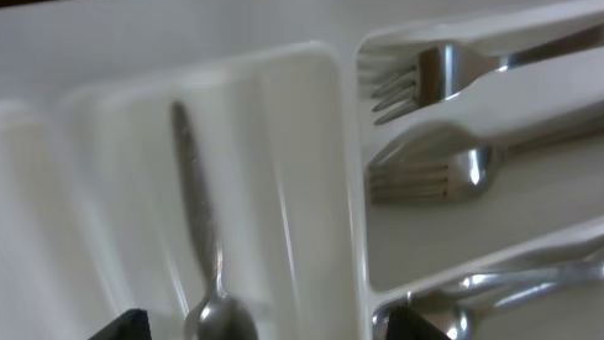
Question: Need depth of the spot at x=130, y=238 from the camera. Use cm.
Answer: ~16.6 cm

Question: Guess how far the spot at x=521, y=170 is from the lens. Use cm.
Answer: ~22.5 cm

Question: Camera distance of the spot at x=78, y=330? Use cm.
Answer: ~17.3 cm

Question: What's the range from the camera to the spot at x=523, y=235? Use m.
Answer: ~0.195 m

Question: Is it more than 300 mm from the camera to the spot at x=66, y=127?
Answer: no

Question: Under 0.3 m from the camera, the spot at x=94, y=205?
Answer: yes

